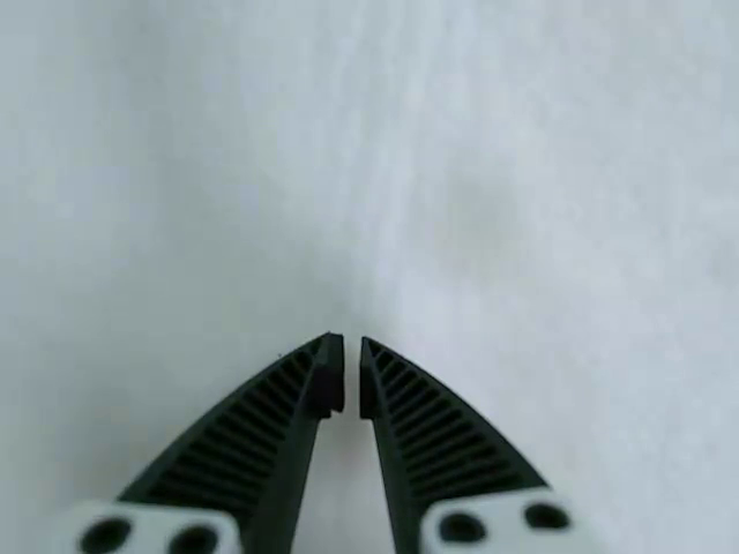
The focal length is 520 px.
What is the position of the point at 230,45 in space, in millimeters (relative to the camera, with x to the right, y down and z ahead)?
(-40, -65, 148)

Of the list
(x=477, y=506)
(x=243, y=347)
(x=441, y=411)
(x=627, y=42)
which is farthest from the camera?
(x=243, y=347)

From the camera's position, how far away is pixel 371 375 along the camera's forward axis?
115 mm

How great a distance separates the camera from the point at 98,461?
0.16 meters

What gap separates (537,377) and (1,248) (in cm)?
16.6

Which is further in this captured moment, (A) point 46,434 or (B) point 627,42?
(A) point 46,434

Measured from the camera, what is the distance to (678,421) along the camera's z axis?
12.5cm

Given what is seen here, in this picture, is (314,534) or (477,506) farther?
(314,534)

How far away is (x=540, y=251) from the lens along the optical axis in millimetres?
130

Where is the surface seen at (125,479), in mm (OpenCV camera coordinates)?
(-74, 62, 158)

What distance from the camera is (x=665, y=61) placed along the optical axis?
0.12m

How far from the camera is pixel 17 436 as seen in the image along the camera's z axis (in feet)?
0.54

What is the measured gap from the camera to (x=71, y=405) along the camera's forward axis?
0.16 metres

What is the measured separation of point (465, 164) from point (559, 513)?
3.38 inches

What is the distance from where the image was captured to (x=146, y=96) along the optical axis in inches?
6.05

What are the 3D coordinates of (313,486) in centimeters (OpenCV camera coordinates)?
(-1.6, 5.9, 14.6)

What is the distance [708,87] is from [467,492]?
108mm

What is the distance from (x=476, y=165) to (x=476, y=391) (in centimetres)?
5.8

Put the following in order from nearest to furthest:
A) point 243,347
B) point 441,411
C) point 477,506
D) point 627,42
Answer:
1. point 477,506
2. point 441,411
3. point 627,42
4. point 243,347

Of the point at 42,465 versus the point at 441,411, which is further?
the point at 42,465

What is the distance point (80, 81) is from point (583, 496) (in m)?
0.18

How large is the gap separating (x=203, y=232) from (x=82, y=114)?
54mm

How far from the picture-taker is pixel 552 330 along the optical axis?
13.0 centimetres
